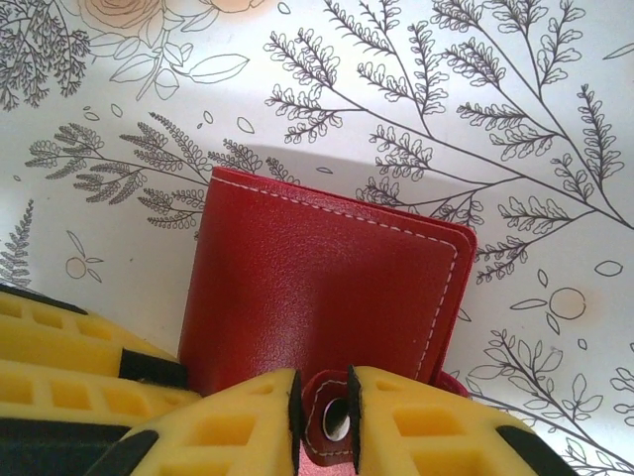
(1) To reach the red wallet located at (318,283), how far do I go left or right, up or down, forward or back (centimetres)? Round it.
Solution: left by 0, up by 2, forward by 1
